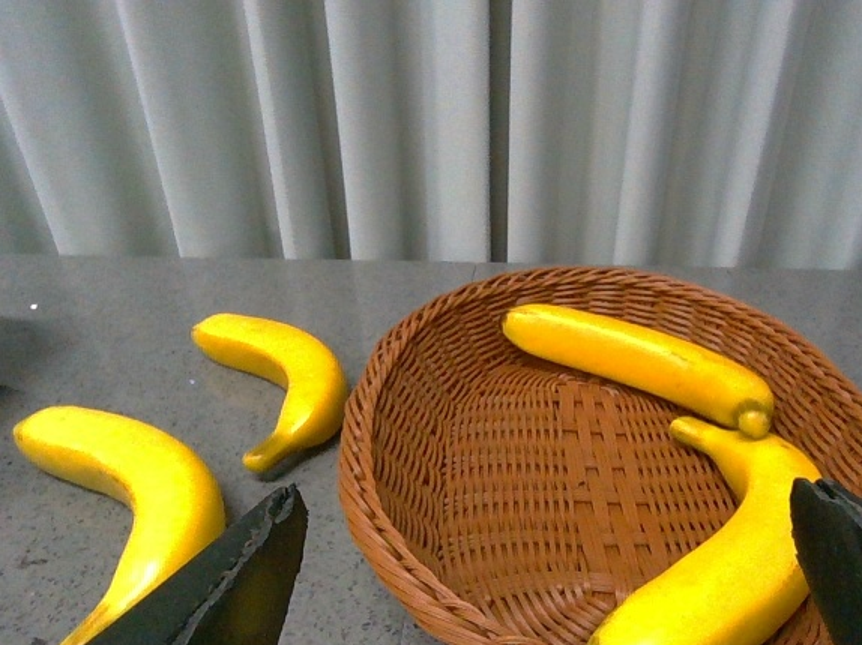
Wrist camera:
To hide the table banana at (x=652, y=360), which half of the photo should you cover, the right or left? right
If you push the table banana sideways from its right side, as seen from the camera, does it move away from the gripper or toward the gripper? toward the gripper
